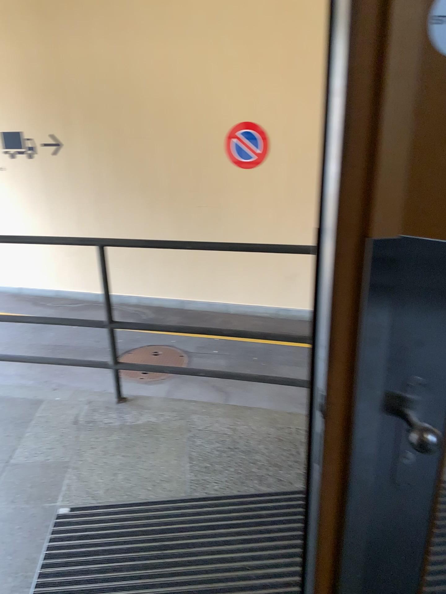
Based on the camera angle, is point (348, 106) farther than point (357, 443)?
No

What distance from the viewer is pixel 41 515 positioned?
197cm

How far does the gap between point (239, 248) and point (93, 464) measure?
121 centimetres

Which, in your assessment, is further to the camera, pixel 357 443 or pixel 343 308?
pixel 357 443

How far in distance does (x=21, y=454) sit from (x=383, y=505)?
6.29ft

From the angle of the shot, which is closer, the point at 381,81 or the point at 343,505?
the point at 381,81

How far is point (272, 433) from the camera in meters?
2.44

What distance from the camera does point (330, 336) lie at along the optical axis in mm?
800

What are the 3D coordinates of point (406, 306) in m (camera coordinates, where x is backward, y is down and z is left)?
(-0.78, 0.03, -0.29)

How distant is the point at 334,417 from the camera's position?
852 mm

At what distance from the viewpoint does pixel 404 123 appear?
0.69m

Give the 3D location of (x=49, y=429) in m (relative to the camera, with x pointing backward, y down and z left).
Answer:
(-2.51, 0.71, 0.88)

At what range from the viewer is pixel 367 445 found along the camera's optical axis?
878mm

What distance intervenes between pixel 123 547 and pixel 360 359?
1.44 m

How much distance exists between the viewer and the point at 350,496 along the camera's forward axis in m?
0.91

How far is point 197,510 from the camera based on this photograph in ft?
6.46

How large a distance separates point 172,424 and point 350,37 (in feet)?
7.19

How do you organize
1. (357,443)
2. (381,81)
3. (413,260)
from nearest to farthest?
(381,81)
(413,260)
(357,443)

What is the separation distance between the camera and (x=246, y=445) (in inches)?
92.9

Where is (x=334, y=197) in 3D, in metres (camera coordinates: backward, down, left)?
(-0.71, -0.14, -0.16)

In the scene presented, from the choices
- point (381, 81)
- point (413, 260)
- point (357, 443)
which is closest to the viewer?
point (381, 81)

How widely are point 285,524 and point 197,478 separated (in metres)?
0.45

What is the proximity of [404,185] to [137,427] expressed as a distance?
6.95ft
